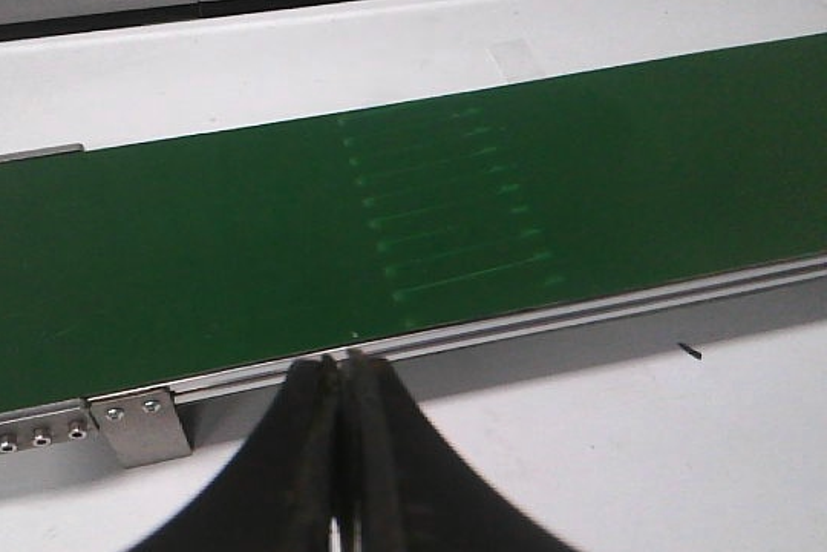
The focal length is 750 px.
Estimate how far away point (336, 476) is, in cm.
10.6
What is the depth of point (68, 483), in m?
0.36
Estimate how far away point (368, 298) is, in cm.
34.6
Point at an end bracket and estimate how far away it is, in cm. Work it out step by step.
Location: (140, 425)
Endpoints: (104, 435), (179, 422)
Apparent size = √((179 − 104)² + (435 − 422)²) = 76 px
Actual size ≈ 3.3 cm
Distance = focal length × actual size / apparent size = 750 × 3.3 / 76 = 32.6 cm
